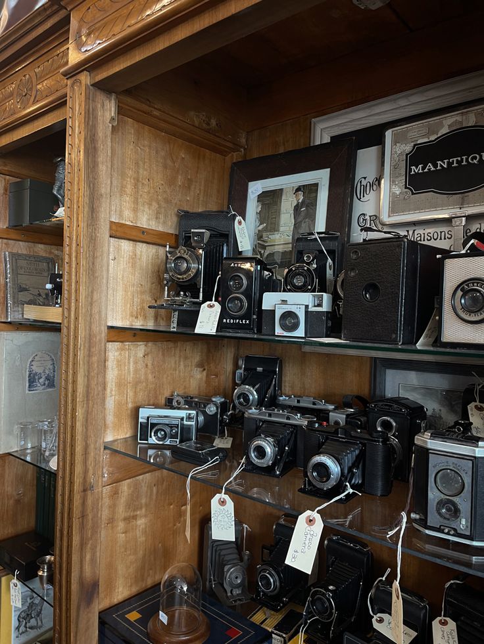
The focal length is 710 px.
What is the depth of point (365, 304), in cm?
96.4
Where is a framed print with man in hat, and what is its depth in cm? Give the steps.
Position in the image: (293, 197)
Endpoints: (247, 227), (354, 156)
Size in pixels = sqrt((354 - 247)^2 + (227 - 156)^2) = 128 px
Real size ≈ 23.1 cm
Distance from the camera = focal length * real size / size in pixels = 710 * 23.1 / 128 = 128.1 cm
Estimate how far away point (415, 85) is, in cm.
116.0
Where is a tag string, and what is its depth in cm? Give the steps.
Position in the image: (233, 476)
Endpoints: (220, 498), (244, 456)
Size in pixels = sqrt((244 - 220)^2 + (498 - 456)^2) = 48 px
Real size ≈ 7.5 cm
Distance from the camera = focal length * real size / size in pixels = 710 * 7.5 / 48 = 110.9 cm
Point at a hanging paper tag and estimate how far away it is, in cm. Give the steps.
Position in the image: (305, 542)
Endpoints: (298, 569), (312, 512)
Size in pixels = sqrt((312 - 298)^2 + (569 - 512)^2) = 59 px
Real size ≈ 7.9 cm
Distance from the camera = focal length * real size / size in pixels = 710 * 7.9 / 59 = 95.1 cm
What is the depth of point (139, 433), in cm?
125.0
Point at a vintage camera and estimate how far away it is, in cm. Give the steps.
Position in the image: (348, 461)
Endpoints: (304, 457), (395, 461)
Size in pixels = sqrt((395 - 304)^2 + (461 - 457)^2) = 91 px
Real size ≈ 12.6 cm
Distance from the camera = focal length * real size / size in pixels = 710 * 12.6 / 91 = 98.3 cm
